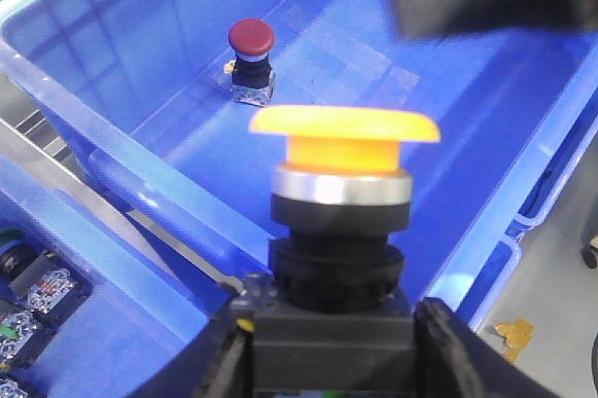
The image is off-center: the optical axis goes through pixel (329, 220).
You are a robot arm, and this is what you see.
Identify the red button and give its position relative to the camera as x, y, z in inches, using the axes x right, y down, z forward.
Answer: [-2.6, -5.9, 16.4]
